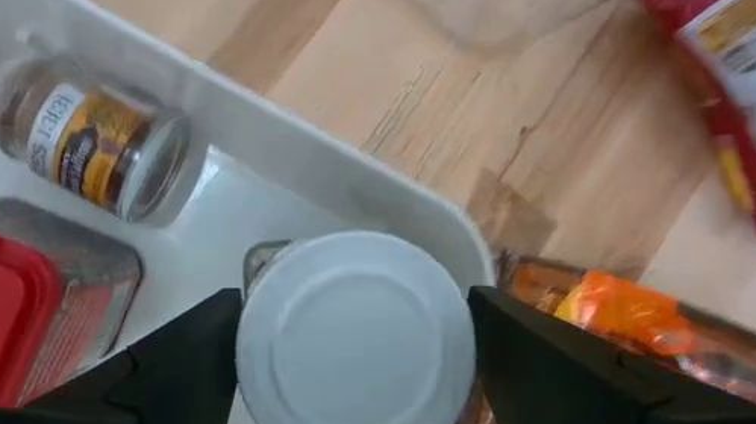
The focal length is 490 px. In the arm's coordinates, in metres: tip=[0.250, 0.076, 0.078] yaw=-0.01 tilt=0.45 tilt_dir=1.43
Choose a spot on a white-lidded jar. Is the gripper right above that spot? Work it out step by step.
White-lidded jar: pixel (353, 341)
Going straight down, the gripper lands at: (363, 310)
Gap right in the image ≈ -0.004 m
Gap up in the image ≈ -0.004 m
Image right, in the arm's axes = (cos(yaw), sin(yaw)) = (cos(-0.01), sin(-0.01)) = (1.000, -0.010)
Image up, in the arm's axes = (-sin(yaw), cos(yaw)) = (0.010, 1.000)
Move = gap right * image right + gap up * image up = -0.004 * (1.000, -0.010) + (-0.004) * (0.010, 1.000) = (-0.004, -0.004) m
Goal = tip + move = (0.250, 0.076) + (-0.004, -0.004) = (0.246, 0.072) m
Distance to move = sqrt((-0.004)^2 + (-0.004)^2) = 0.006 m
Lined up (within 0.02 m)? 0.006 < 0.02, so yes
